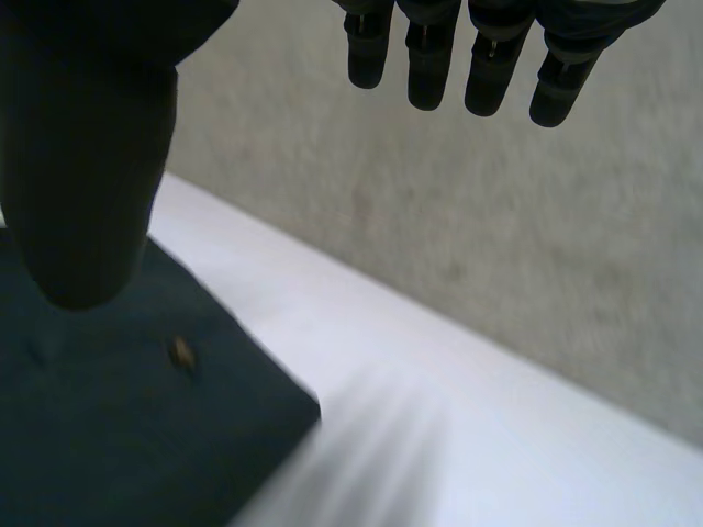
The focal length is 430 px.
Relative to the point at column 489, row 468, the point at column 559, row 435 is further back by 10.1 cm.
The image puts the point at column 677, row 33 at a depth of 51.1 cm.
Measured from the camera, the point at column 455, row 345 is 59.3 cm away.
Of the point at column 381, row 116 and the point at column 511, row 499, the camera is closer to the point at column 511, row 499.
Looking through the camera, the point at column 482, row 348 is about 62.0 cm away.
The real-world distance between the point at column 559, row 435 and the point at column 511, row 499 is approximately 16.3 cm.
Measured in 3D, the distance from the point at column 489, row 468 to the point at column 381, row 116 is 50.6 cm.
